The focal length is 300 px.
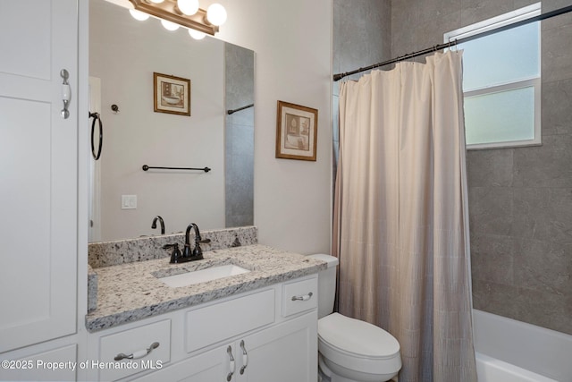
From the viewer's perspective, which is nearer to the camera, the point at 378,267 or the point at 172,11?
the point at 172,11

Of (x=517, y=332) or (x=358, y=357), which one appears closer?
(x=358, y=357)

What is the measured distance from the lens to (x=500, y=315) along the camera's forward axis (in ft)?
7.22

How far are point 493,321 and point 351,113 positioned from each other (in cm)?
184

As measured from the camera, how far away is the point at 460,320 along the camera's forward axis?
161 cm

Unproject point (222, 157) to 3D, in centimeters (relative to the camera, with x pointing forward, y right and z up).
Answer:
(170, -36, 19)

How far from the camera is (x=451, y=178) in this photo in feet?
5.41

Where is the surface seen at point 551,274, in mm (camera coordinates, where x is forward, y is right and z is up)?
(1999, 1776, -555)

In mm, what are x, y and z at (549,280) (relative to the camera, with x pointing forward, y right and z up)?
(2012, 1769, -601)

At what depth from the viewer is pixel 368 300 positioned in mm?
2033

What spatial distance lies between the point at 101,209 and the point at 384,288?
172 centimetres

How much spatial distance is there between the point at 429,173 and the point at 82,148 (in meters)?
1.70

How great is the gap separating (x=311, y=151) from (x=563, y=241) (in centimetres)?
176

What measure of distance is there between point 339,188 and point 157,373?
1.66 meters

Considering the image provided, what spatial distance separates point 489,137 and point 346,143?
3.68 feet

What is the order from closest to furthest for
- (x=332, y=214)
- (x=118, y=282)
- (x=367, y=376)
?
(x=118, y=282), (x=367, y=376), (x=332, y=214)

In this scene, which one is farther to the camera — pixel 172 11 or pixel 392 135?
pixel 392 135

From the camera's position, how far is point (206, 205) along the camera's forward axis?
5.43 feet

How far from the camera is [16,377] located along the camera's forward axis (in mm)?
768

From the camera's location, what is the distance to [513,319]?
7.01ft

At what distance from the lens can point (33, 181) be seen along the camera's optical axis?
0.80m

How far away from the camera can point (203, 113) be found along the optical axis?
163cm

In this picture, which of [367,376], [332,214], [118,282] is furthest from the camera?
[332,214]
